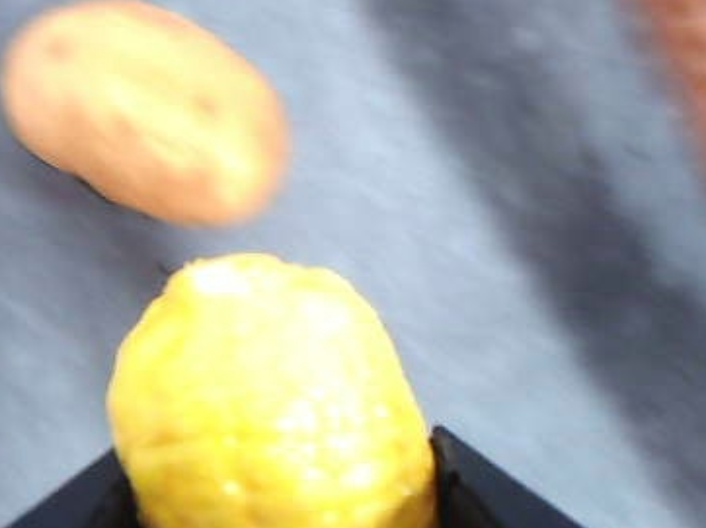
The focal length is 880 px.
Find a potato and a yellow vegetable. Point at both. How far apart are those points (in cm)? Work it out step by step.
Potato: pixel (123, 92), depth ≈ 26.2 cm
Yellow vegetable: pixel (274, 451), depth ≈ 11.7 cm
Offset across the image ≈ 9.1 cm
Depth offset = 26.2 - 11.7 = 14.5 cm
Total distance = √(offset across the image² + depth offset²) = √(9.1² + 14.5²) = 17.1 cm
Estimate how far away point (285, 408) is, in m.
0.118
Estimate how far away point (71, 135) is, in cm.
27.0
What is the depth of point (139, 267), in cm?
30.2
